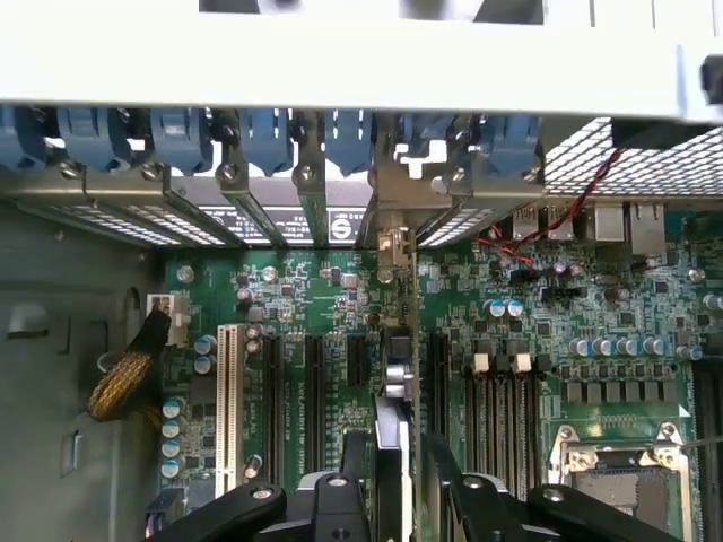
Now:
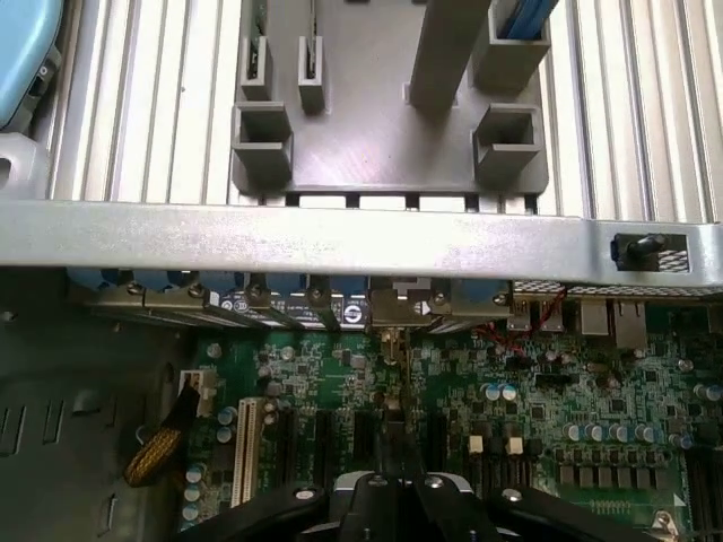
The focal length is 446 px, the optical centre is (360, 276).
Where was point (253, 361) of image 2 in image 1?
[231, 284]
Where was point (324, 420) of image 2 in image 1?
[315, 345]
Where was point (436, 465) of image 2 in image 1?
[438, 387]
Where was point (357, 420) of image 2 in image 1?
[350, 344]
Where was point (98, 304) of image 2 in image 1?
[24, 192]
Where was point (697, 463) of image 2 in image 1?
[704, 374]
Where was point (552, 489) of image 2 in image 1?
[558, 407]
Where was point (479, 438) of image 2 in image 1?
[484, 356]
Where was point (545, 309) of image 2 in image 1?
[554, 217]
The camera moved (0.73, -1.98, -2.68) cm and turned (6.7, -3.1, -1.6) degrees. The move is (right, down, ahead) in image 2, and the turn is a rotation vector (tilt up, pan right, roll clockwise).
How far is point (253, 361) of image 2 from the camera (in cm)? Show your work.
In image 1: (231, 284)
Lens distortion: small
Corrected for the turn = (231, 284) rotated by (-6.7, 3.1, 1.6) degrees = (255, 333)
Parallax in y = 333 - 361 = -28 px
Pixels from centre = 333 - 276 = 57 px
Depth = (focal length * move down - pixels from centre * move ahead) / parallax = (446 * (-1.98) - 57 * (-2.68)) / (-28) = (-883.08 - (-152.76)) / (-28) = -730.32 / (-28) = 26.1 cm
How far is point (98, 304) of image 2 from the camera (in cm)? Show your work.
In image 1: (24, 192)
Lens distortion: small
Corrected for the turn = (24, 192) rotated by (-6.7, 3.1, 1.6) degrees = (67, 239)
Parallax in y = 239 - 304 = -65 px
Pixels from centre = 239 - 276 = -37 px
Depth = (focal length * move down - pixels from centre * move ahead) / parallax = (446 * (-1.98) - (-37) * (-2.68)) / (-65) = (-883.08 - 99.16) / (-65) = -982.24 / (-65) = 15.1 cm
